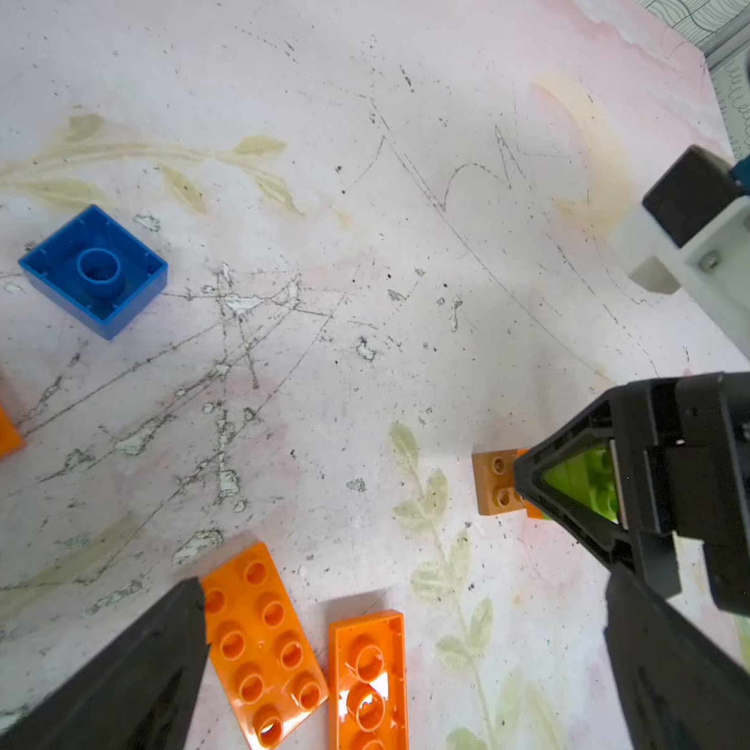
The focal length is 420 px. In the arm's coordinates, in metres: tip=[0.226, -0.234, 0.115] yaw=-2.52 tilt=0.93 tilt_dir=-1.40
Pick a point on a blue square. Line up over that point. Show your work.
Blue square: pixel (95, 270)
Spot straight below the gripper: (288, 565)
Error right in the image: about -0.086 m
Error up in the image: about 0.100 m
Image right, in the arm's axes = (cos(yaw), sin(yaw)) = (cos(-2.52), sin(-2.52)) = (-0.813, -0.582)
Image up, in the arm's axes = (-sin(yaw), cos(yaw)) = (0.582, -0.813)
Move = error right * image right + error up * image up = -0.086 * (-0.813, -0.582) + 0.100 * (0.582, -0.813) = (0.128, -0.031) m
Goal = tip + move = (0.226, -0.234) + (0.128, -0.031) = (0.354, -0.265) m
Length of the move = sqrt(0.128^2 + (-0.031)^2) = 0.132 m
Lined up to begin with (within 0.02 m)? 0.132 >= 0.02, so no
